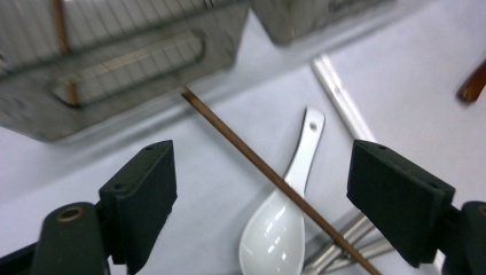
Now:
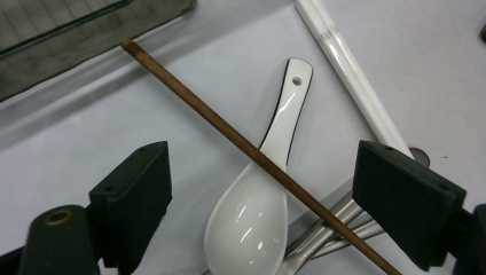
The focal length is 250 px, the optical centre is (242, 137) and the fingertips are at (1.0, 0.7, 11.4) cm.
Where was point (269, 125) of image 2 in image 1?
[291, 160]
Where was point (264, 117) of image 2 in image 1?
[287, 154]
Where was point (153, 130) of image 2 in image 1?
[197, 159]
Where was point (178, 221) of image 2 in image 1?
[216, 236]
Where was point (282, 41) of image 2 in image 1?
[301, 94]
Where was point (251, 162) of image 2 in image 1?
[276, 190]
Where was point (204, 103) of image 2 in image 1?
[241, 141]
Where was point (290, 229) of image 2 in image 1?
[307, 246]
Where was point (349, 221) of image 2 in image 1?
[354, 242]
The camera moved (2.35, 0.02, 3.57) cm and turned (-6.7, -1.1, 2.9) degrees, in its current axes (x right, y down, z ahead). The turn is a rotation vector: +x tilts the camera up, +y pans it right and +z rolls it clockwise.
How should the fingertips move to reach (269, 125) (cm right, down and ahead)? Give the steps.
Match in image 1: (291, 160)
Lens distortion: small
With the camera's turn undone = (291, 160) rotated by (6.7, 1.1, -2.9) degrees = (296, 128)
Shift in x = 296 − 269 = 27 px
Pixels from centre = 296 − 242 = 54 px
Depth = (focal length × move right − pixels from centre × move ahead) / shift = (250 × 2.35 − 54 × 3.57) / 27 = (587.5 − 192.78) / 27 = 394.72 / 27 = 14.6 cm
Right of the camera = (x − centre x) × depth / focal length = (269 − 242) × 14.6 / 250 = 1.6 cm
Down from the camera = (y − centre y) × depth / focal length = (125 − 137) × 14.6 / 250 = -0.7 cm
Offset = (right, down, depth) − fingertips = (1.6, -0.7, 14.6) − (1.0, 0.7, 11.4) = (0.6, -1.4, 3.2) cm
Between the fingers? no
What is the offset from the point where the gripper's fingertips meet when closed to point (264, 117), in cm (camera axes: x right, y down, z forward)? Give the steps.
Match in image 1: (287, 154)
Lens distortion: small
With the camera's turn undone = (287, 154) rotated by (6.7, 1.1, -2.9) degrees = (292, 122)
Shift in x = 292 − 264 = 28 px
Pixels from centre = 292 − 242 = 50 px
Depth = (focal length × move right − pixels from centre × move ahead) / shift = (250 × 2.35 − 50 × 3.57) / 28 = (587.5 − 178.5) / 28 = 409 / 28 = 14.6 cm
Right of the camera = (x − centre x) × depth / focal length = (264 − 242) × 14.6 / 250 = 1.3 cm
Down from the camera = (y − centre y) × depth / focal length = (117 − 137) × 14.6 / 250 = -1.2 cm
Offset = (right, down, depth) − fingertips = (1.3, -1.2, 14.6) − (1.0, 0.7, 11.4) = (0.3, -1.9, 3.2) cm
Between the fingers? no
